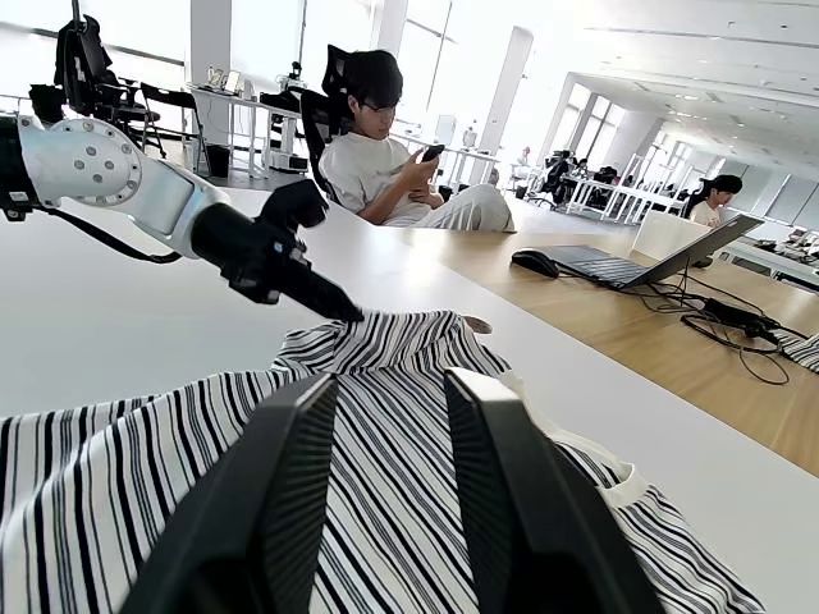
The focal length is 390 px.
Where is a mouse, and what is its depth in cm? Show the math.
Position in the image: (535, 261)
Edge pixels: (514, 253), (558, 270)
Size in pixels = √((558 − 514)² + (270 − 253)²) = 47 px
True size ≈ 9.0 cm
Depth = focal length × true size ÷ size in pixels = 390 × 9.0 ÷ 47 = 74.7 cm
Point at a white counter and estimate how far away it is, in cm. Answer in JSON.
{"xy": [115, 320], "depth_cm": 33.7}
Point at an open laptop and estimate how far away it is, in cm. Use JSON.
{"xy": [699, 248], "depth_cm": 83.1}
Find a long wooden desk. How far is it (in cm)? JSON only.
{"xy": [614, 353], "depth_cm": 50.7}
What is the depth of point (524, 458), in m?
0.07
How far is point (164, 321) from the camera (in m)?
0.35
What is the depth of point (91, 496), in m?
0.19
